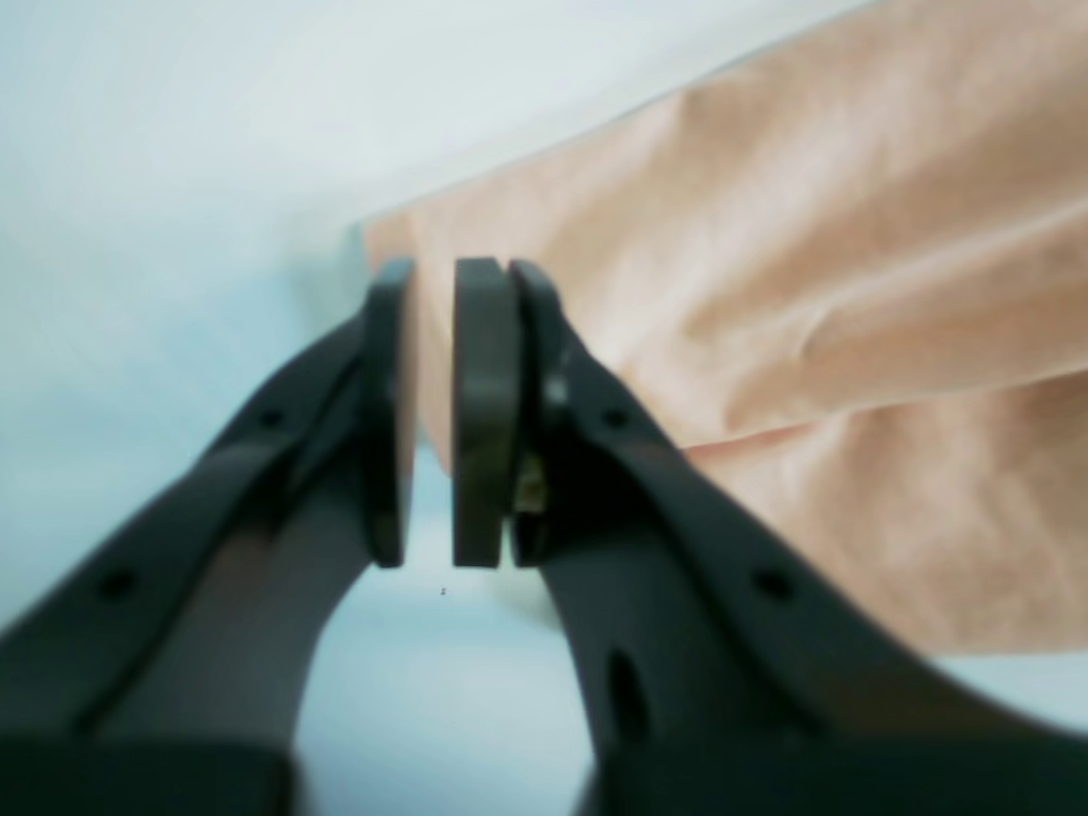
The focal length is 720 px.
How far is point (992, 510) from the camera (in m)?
0.164
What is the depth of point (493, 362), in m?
0.092
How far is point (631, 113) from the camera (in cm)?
17.5
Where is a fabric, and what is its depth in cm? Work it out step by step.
Pixel: (909, 249)
Edge pixels: (813, 32), (1014, 650)
Span in pixels = sqrt((1014 - 813)^2 + (650 - 32)^2) = 650 px
True span ≈ 15.2 cm
Depth = focal length * true span / span in pixels = 720 * 15.2 / 650 = 16.8 cm
